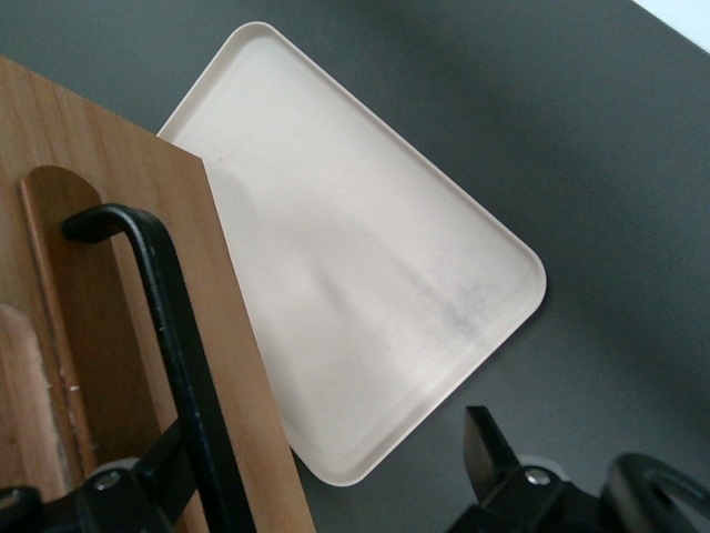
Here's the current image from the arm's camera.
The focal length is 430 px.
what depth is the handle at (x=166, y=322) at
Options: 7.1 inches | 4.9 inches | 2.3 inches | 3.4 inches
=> 4.9 inches
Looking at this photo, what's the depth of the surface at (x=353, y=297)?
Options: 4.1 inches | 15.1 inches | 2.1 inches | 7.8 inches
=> 15.1 inches
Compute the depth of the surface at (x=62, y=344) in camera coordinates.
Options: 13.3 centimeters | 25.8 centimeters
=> 13.3 centimeters
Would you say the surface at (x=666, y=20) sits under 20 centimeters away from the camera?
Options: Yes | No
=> No
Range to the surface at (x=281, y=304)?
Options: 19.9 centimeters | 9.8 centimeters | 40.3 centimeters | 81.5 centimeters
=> 40.3 centimeters
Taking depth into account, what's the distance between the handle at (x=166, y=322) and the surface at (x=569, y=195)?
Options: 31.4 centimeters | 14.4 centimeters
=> 31.4 centimeters
